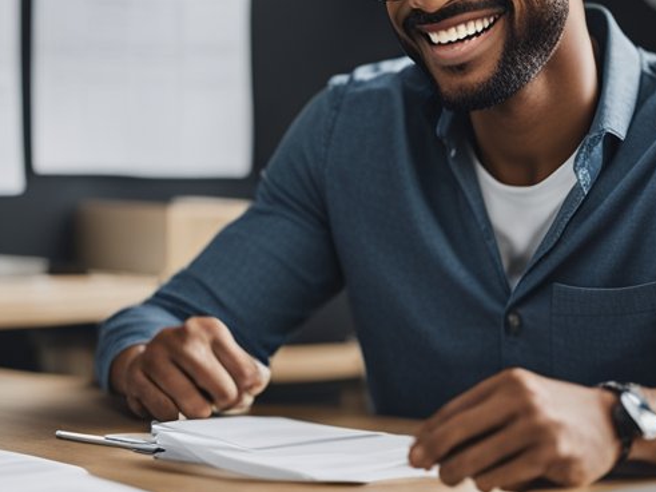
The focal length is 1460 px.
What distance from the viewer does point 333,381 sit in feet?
11.3

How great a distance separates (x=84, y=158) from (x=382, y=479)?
2214mm

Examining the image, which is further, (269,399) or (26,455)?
(269,399)

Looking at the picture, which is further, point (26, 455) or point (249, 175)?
point (249, 175)

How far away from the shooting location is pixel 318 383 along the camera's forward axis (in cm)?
345

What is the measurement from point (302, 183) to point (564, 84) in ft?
1.08

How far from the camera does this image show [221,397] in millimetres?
1293

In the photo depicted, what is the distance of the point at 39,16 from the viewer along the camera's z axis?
10.1 feet

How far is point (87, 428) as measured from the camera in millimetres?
1273

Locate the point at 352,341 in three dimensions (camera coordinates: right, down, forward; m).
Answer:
(0.05, 0.21, 3.19)

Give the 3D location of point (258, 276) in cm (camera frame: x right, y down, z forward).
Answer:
(-8, 3, 166)

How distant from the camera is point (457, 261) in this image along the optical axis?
60.8 inches

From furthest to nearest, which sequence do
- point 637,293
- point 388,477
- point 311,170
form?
point 311,170 > point 637,293 > point 388,477

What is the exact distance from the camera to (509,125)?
5.24 feet

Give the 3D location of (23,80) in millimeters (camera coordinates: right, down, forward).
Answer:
(-642, -348, 3049)

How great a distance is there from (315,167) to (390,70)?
0.17m

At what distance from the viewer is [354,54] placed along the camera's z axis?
11.6ft

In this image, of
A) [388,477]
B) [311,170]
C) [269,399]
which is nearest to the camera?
[388,477]

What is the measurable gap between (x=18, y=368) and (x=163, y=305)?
5.08 ft

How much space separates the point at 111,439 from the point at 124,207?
69.8 inches

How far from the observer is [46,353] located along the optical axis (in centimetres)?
293

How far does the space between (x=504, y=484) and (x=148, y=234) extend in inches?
78.4

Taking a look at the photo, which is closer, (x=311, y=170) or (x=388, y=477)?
(x=388, y=477)
